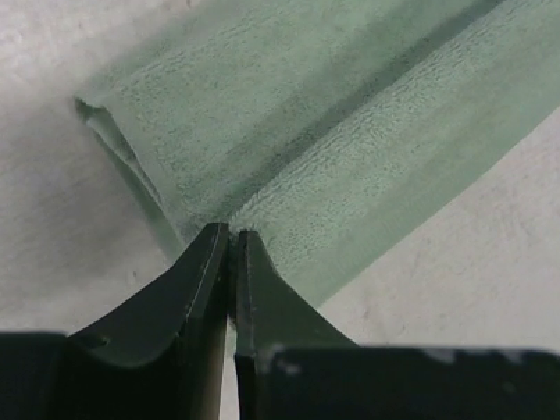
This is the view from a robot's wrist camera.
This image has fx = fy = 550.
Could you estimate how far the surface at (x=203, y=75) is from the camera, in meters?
0.191 m
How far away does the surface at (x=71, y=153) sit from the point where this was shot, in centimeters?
19.1 cm
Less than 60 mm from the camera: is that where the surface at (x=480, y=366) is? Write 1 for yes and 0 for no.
1
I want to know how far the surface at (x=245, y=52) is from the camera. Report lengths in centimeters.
19.7 cm
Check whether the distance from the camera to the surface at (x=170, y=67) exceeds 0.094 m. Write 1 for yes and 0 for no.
1
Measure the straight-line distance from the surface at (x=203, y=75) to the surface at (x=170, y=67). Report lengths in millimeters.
12 mm
